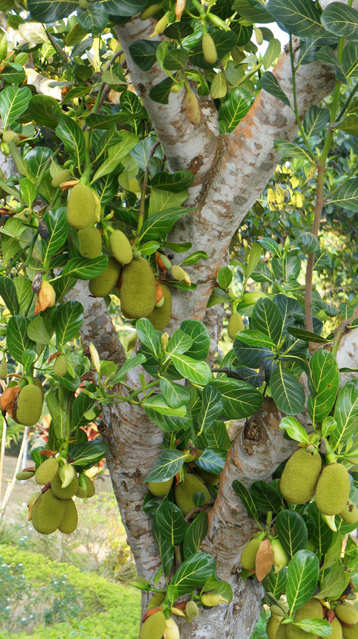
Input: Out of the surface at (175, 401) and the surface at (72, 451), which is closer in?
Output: The surface at (175, 401), it seems.
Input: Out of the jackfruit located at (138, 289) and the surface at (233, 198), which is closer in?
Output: The jackfruit located at (138, 289), it seems.
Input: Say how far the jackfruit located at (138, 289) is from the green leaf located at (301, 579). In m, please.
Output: My estimate is 0.78 metres.
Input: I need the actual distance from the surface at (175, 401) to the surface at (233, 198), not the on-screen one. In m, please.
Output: My estimate is 0.61 metres.
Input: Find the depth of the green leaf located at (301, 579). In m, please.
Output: Close to 1.65 metres.
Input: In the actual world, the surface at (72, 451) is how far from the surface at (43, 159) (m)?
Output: About 0.75 metres apart.
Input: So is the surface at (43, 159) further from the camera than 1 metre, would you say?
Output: yep
